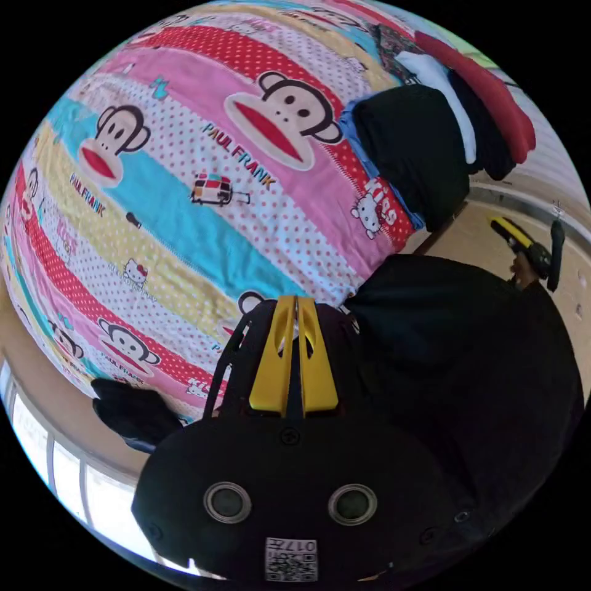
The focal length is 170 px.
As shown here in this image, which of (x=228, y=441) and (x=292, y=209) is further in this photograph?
(x=292, y=209)

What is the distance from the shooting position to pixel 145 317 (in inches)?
10.13

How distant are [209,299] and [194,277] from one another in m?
0.05

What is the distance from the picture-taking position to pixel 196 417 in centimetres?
46.3

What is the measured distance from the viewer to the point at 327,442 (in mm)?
44

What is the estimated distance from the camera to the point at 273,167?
8.42 inches

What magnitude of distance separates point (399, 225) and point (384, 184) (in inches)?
3.50

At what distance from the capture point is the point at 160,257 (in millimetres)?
224

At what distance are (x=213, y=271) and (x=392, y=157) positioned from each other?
14.47 inches

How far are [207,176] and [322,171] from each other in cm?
18.0

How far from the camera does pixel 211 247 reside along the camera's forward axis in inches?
9.71

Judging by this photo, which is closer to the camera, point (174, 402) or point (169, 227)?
point (169, 227)

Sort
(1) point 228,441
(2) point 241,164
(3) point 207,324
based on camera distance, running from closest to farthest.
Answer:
(1) point 228,441, (2) point 241,164, (3) point 207,324

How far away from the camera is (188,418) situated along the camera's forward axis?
0.45 meters

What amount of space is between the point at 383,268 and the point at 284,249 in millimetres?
197

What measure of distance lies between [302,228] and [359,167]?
0.500 feet

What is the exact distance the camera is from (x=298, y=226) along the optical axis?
269 millimetres

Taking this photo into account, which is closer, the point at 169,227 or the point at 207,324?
the point at 169,227

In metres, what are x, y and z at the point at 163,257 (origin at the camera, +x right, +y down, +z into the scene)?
(-0.221, -0.072, 0.226)

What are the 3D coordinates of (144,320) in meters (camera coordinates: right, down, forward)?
(-0.303, 0.036, 0.259)

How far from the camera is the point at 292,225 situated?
0.27m

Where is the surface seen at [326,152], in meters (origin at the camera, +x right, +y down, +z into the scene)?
(0.045, -0.240, 0.216)

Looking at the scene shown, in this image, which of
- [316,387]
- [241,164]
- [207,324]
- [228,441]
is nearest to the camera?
[228,441]
